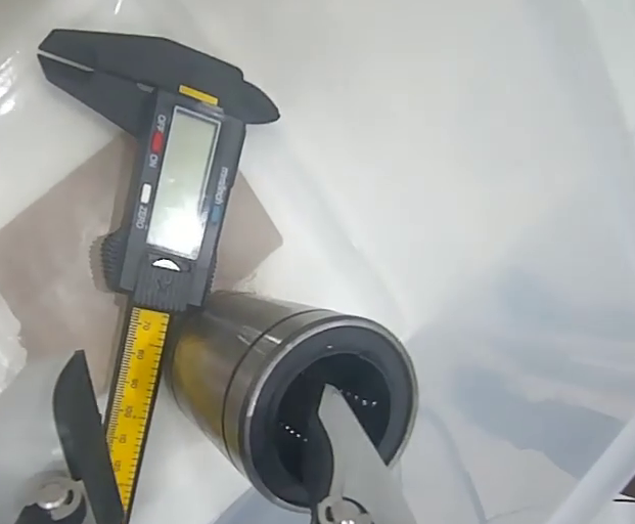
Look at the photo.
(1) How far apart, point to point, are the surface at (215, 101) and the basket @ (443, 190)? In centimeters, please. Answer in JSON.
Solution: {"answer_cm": null}
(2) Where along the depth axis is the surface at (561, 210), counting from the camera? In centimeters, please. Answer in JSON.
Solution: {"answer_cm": 26.7}
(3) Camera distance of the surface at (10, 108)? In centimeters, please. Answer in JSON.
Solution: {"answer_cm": 14.3}
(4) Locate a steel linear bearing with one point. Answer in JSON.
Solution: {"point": [261, 356]}
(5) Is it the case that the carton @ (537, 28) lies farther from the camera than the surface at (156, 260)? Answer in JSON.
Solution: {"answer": null}
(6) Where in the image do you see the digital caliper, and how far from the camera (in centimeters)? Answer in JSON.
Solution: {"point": [175, 191], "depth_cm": 15.0}
